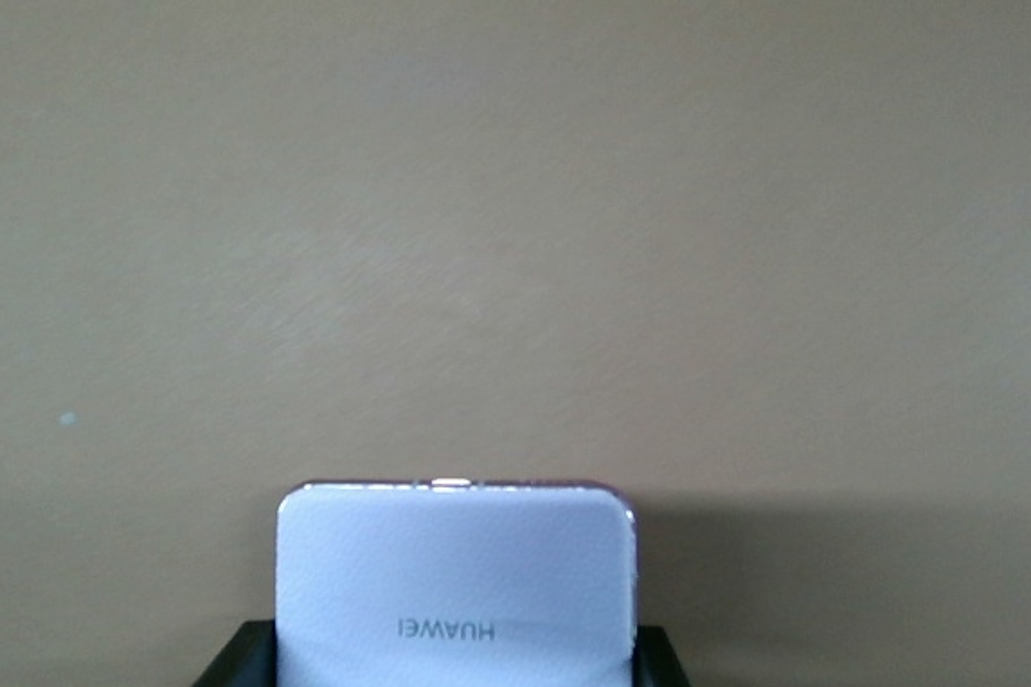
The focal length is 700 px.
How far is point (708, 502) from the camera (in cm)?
16.1
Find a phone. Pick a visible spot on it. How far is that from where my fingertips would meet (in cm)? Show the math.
Where the fingertips would meet: pixel (460, 651), depth ≈ 16.4 cm
Phone: pixel (456, 619), depth ≈ 13.6 cm
Ahead = object depth - fingertip depth = 13.6 - 16.4 = -2.8 cm
Right of the fingertips ≈ 0.1 cm
Down from the fingertips ≈ -1.6 cm
Straight-line distance = sqrt(ahead^2 + right^2 + down^2) = sqrt((-2.8)^2 + 0.1^2 + (-1.6)^2) = 3.2 cm
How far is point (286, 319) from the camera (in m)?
0.167
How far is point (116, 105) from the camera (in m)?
0.171
